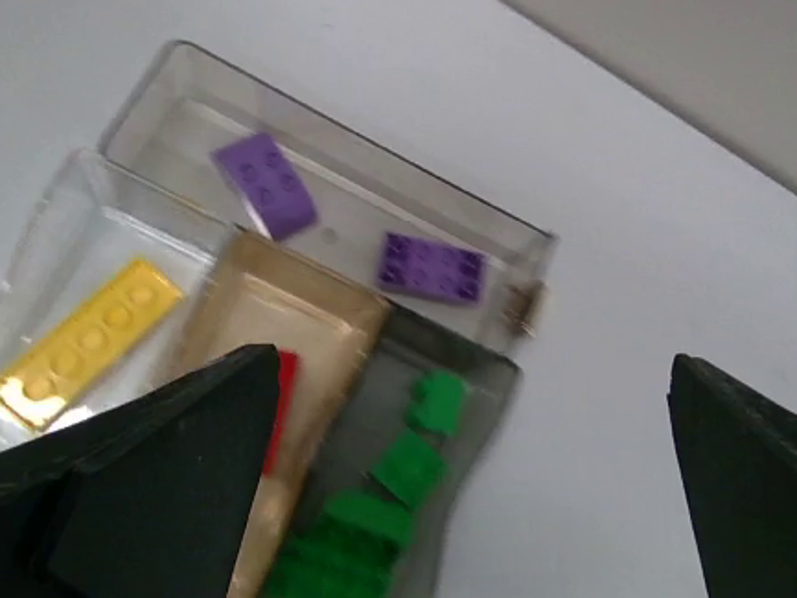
1. Would you mind estimating how wide the yellow bar is? I need it in cm. Reply in plain English.
A grasp on the yellow bar requires a jaw opening of about 3.3 centimetres.
2. What's the z-distance of the yellow bar from the camera? I need it in cm. Reply in plain English.
Along the camera's viewing axis, the yellow bar is 36.2 centimetres out.
